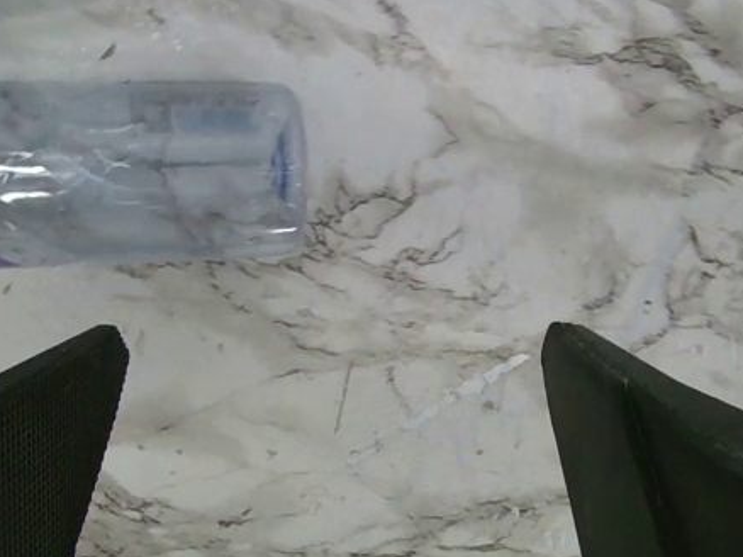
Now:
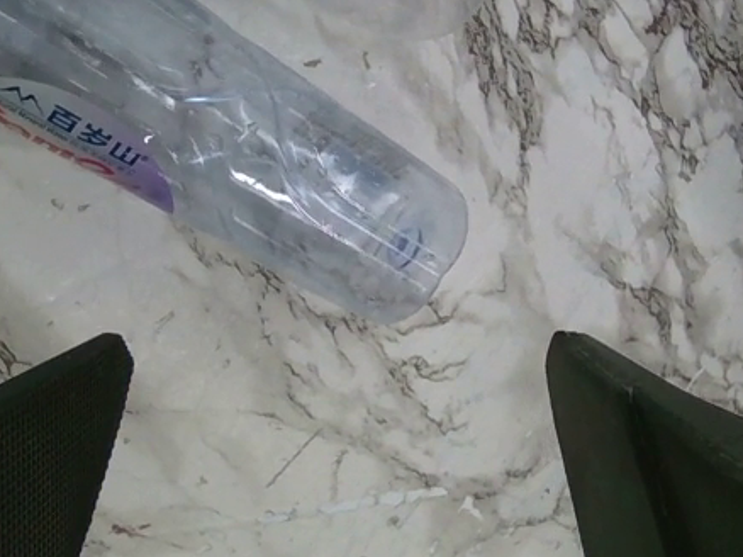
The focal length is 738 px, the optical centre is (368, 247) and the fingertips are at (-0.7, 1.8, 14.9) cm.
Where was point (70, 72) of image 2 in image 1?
out of view
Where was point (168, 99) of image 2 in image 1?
out of view
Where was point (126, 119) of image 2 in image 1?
out of view
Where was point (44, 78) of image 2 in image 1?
out of view
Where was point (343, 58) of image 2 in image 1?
[133, 29]
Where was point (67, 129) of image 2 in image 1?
out of view
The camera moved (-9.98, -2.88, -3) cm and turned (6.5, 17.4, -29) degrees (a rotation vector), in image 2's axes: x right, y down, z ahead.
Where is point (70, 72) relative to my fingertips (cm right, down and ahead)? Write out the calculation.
Match in image 1: out of view, so can't triangulate
Depth by eye ≈ 17.5 cm
Right of the camera = (x - centre x) × depth / focal length = (70 - 368) × 17.5 / 738 = -7.1 cm
Down from the camera = (y - centre y) × depth / focal length = (72 - 247) × 17.5 / 738 = -4.1 cm
From the fingertips = (right, down, depth) - fingertips = (-7.1, -4.1, 17.5) - (-0.7, 1.8, 14.9) = (-6.4, -5.9, 2.6) cm
Would the fingertips close on that exact spot? no
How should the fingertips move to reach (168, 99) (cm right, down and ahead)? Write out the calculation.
Match in image 1: out of view, so can't triangulate
Depth by eye ≈ 19.1 cm
Right of the camera = (x - centre x) × depth / focal length = (168 - 368) × 19.1 / 738 = -5.2 cm
Down from the camera = (y - centre y) × depth / focal length = (99 - 247) × 19.1 / 738 = -3.8 cm
From the fingertips = (right, down, depth) - fingertips = (-5.2, -3.8, 19.1) - (-0.7, 1.8, 14.9) = (-4.5, -5.6, 4.2) cm
Would the fingertips close on that exact spot? no
